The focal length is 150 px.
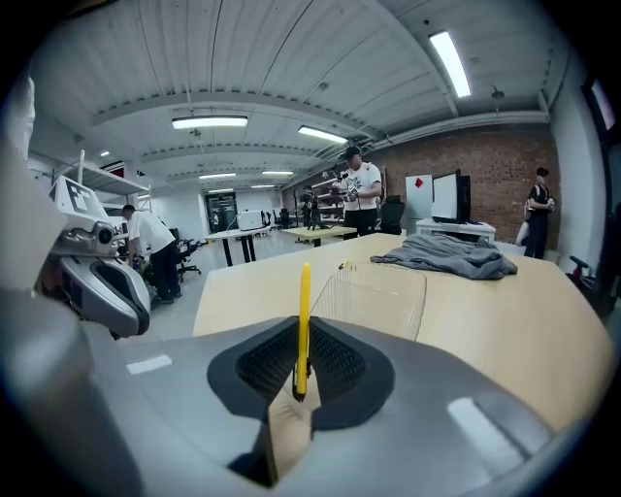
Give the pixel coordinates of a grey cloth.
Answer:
[445, 255]

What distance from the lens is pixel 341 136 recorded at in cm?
283.7

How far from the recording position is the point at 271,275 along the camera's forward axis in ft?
1.504

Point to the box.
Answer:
[379, 290]

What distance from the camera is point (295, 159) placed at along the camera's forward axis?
4.694 m

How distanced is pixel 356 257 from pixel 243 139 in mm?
4196

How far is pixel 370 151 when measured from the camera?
12.050ft

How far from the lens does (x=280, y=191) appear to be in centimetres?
550.2

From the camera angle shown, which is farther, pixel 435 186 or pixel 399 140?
pixel 399 140

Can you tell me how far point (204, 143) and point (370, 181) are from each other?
156.38 inches

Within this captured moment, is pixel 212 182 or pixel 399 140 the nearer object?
pixel 399 140

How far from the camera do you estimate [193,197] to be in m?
4.735

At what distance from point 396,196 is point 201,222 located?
6.477 m

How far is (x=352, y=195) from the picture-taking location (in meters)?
1.405

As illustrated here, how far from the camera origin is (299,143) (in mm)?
3750

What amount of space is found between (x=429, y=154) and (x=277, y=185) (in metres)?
4.872

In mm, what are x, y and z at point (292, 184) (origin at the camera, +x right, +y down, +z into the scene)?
(-614, -2374, 5373)

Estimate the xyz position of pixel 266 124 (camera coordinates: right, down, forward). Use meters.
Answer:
(-0.926, -2.681, 2.612)

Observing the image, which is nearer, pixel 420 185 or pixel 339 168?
pixel 420 185
